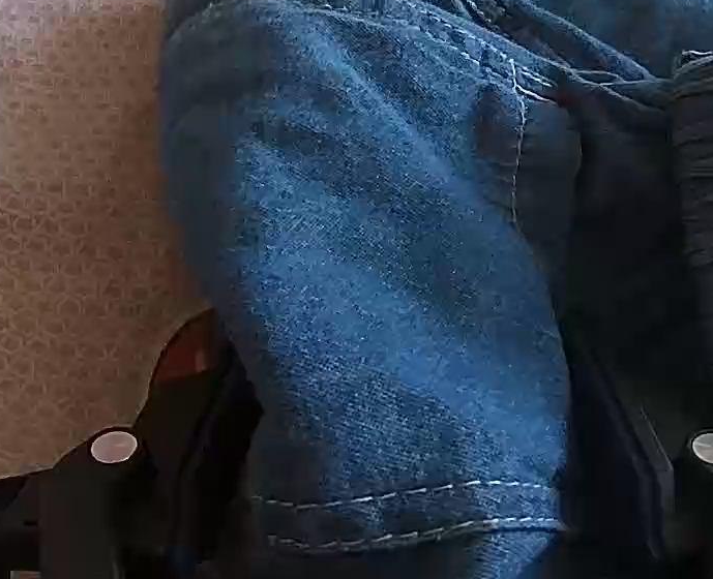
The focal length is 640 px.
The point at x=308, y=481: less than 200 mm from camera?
yes
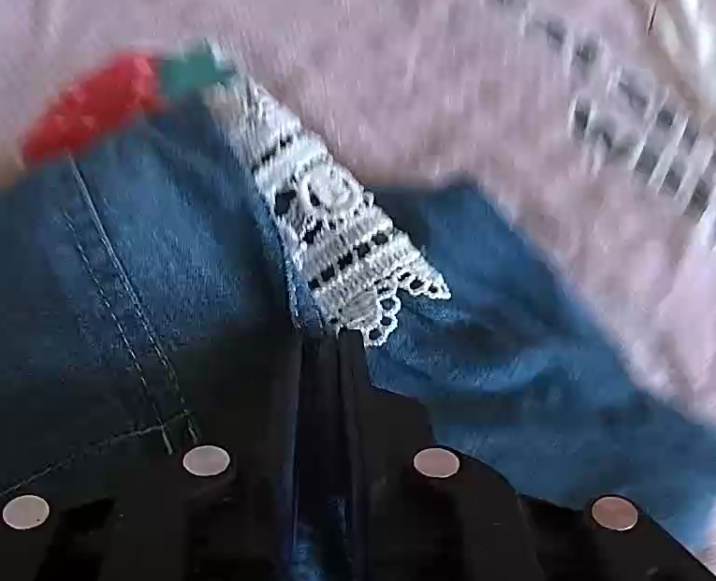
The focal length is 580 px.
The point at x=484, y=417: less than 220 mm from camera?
yes
